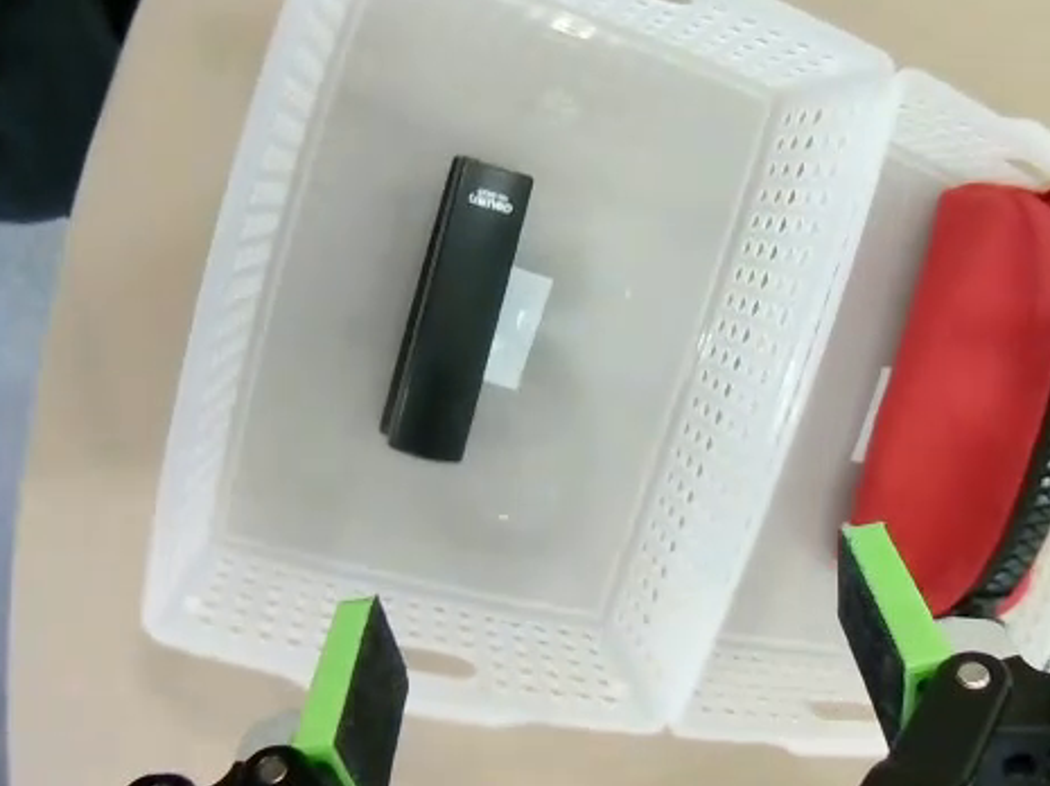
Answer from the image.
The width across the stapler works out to 1.2 inches.
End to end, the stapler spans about 4.2 inches.
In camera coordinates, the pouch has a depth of 13.2 inches.
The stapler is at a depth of 11.5 inches.
